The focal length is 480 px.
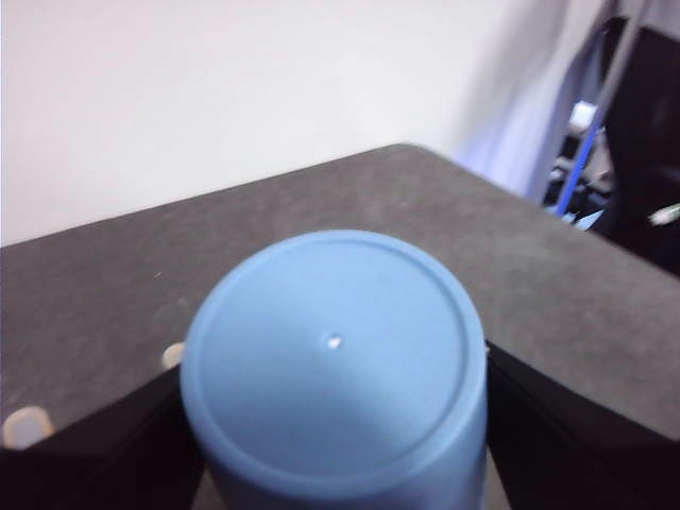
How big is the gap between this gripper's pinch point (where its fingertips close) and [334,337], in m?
0.043

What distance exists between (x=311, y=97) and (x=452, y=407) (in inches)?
27.87

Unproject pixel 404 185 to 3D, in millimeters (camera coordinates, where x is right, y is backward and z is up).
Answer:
(90, -773, 113)

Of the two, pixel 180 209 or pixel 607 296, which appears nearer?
pixel 607 296

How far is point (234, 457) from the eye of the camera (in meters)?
0.078

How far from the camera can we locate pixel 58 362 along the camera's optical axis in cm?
43.9

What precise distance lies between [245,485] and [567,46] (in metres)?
1.309

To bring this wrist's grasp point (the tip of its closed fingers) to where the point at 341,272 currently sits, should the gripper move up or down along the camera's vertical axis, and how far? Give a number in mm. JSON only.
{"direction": "up", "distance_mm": 23}

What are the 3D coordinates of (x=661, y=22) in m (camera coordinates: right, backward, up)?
(0.690, -1.059, 0.514)

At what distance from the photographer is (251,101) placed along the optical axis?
67.3cm

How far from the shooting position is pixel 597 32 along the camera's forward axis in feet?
3.967

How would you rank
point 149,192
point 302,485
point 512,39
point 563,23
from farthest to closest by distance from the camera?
point 563,23, point 512,39, point 149,192, point 302,485

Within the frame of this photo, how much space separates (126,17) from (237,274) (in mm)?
543

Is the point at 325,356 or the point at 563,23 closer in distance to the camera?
the point at 325,356

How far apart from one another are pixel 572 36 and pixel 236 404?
130.6 cm

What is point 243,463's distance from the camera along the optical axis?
77 mm

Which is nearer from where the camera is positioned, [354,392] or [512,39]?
[354,392]

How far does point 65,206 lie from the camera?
583 mm

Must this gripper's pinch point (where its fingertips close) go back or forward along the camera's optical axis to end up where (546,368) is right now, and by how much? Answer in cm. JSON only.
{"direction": "forward", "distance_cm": 35.5}

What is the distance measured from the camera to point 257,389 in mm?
86

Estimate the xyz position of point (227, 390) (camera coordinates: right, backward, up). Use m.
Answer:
(-0.021, -0.086, -0.024)

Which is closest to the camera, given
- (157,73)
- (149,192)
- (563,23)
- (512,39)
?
(157,73)

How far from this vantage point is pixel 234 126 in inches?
26.59

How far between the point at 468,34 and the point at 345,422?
0.942m

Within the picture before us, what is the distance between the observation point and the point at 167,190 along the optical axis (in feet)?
2.165

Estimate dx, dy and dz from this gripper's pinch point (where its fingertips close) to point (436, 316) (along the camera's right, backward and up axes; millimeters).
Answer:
(17, 39, 15)

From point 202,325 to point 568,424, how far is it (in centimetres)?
7.0
